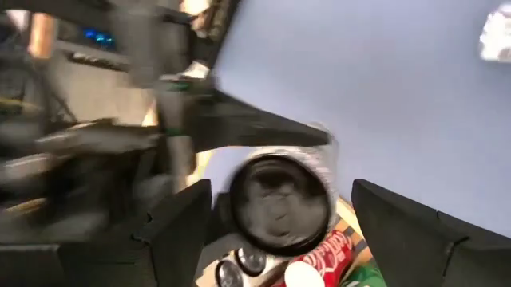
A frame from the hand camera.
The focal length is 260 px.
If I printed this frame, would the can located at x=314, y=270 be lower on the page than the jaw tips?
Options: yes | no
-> yes
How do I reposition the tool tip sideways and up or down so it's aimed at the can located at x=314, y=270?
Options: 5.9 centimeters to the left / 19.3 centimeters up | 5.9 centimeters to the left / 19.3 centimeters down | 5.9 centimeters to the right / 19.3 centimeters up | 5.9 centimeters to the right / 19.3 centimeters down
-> 5.9 centimeters to the right / 19.3 centimeters down
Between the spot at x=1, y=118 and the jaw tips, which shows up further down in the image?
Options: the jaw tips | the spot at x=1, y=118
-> the jaw tips
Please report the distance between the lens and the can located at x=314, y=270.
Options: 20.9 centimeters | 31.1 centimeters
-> 31.1 centimeters
